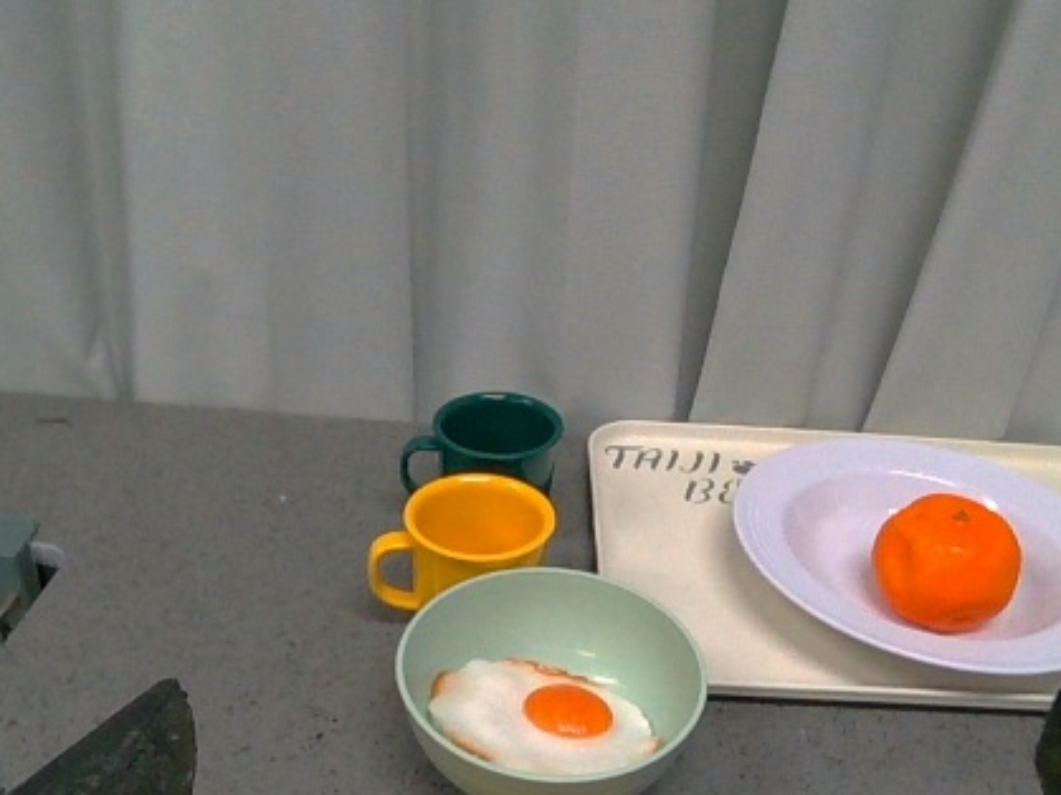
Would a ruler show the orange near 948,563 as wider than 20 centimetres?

no

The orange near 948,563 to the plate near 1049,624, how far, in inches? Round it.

4 inches

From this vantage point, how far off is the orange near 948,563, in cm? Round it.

52 centimetres

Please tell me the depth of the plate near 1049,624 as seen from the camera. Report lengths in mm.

561 millimetres

